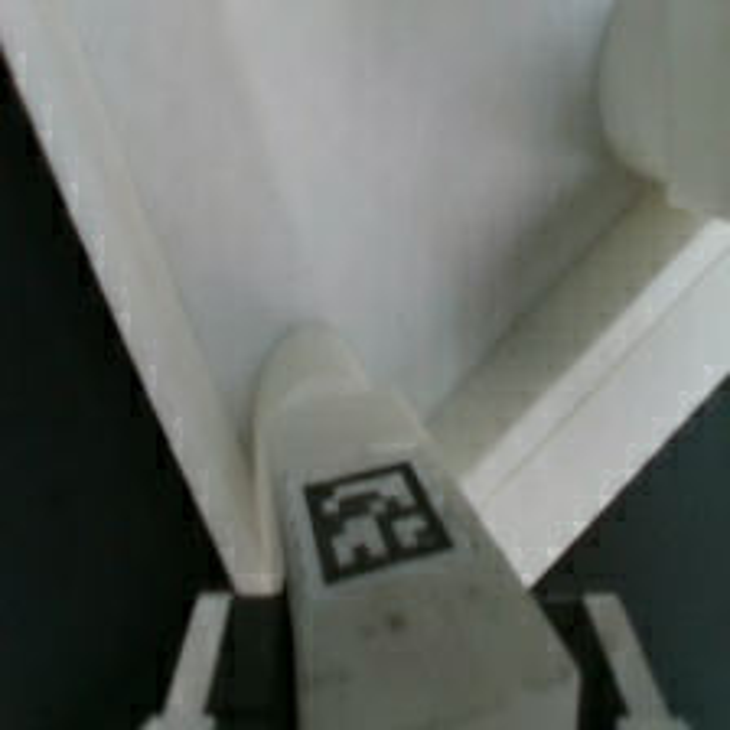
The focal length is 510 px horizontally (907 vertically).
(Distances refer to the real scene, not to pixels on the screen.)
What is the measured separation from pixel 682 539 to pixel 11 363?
21.8 centimetres

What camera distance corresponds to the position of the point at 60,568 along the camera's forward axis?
0.468 ft

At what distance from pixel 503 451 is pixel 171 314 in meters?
0.09

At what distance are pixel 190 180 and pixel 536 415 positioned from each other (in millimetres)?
94

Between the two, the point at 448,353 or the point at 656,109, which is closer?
the point at 656,109

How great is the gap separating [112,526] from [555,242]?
0.444 ft

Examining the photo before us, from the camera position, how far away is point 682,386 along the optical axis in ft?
0.46

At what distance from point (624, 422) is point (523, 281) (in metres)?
0.04

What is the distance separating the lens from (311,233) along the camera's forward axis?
0.455ft

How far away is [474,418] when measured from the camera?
14.3 centimetres

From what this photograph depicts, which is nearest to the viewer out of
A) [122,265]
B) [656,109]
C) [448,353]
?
[122,265]

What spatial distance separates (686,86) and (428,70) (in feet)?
0.20

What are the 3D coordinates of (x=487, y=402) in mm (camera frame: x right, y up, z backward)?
(33, -7, -144)

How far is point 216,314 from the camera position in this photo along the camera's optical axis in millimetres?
137

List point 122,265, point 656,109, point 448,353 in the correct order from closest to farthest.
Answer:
point 122,265, point 656,109, point 448,353

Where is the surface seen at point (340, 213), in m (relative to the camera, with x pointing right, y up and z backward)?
(-0.008, 0.022, -0.140)

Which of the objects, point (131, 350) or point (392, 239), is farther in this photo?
point (392, 239)

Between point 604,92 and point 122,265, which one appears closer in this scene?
point 122,265

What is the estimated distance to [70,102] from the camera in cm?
10.1

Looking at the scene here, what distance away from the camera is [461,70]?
14.0 cm

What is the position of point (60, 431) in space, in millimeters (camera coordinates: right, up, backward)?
(-82, -11, -136)

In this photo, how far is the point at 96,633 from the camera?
14.8 centimetres

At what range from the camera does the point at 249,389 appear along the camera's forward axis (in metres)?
0.14
